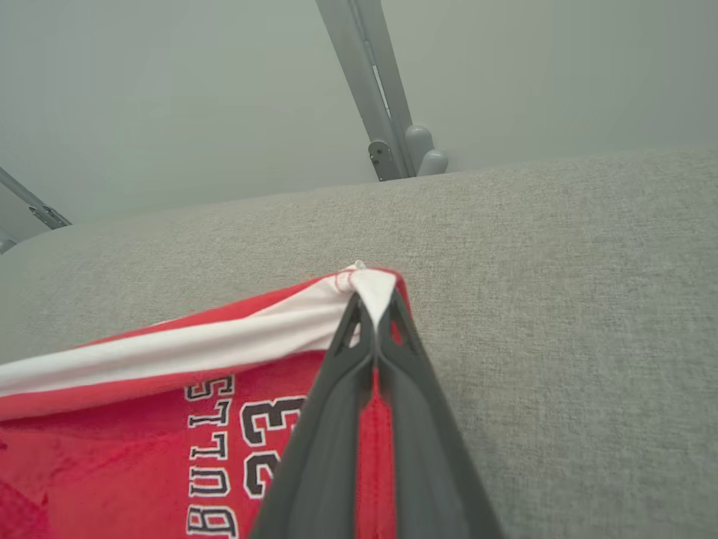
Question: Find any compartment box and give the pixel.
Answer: Can't see any compartment box.

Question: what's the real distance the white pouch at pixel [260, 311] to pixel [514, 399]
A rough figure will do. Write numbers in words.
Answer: Not in view.

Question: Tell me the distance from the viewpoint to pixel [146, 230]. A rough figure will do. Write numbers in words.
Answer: Thirty-six centimetres.

